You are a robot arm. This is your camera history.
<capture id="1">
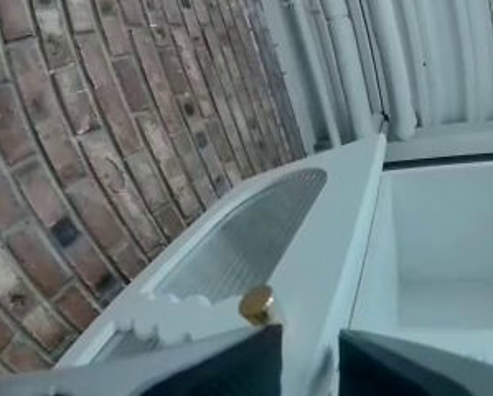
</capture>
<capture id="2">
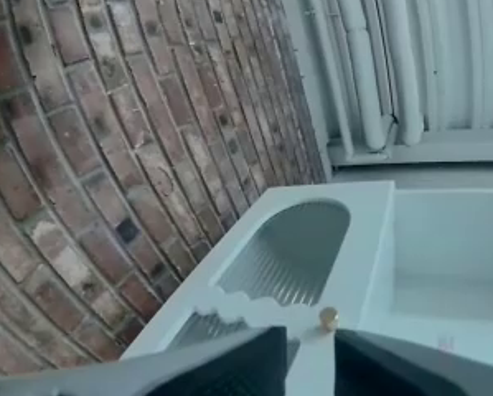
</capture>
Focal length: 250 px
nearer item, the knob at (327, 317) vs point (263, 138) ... The knob at (327, 317)
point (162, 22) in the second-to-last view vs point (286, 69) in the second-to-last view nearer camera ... Point (162, 22) in the second-to-last view
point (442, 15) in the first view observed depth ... 75.7 cm
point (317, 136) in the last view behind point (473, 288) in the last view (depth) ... 73.5 cm
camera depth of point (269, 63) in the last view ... 82.6 cm
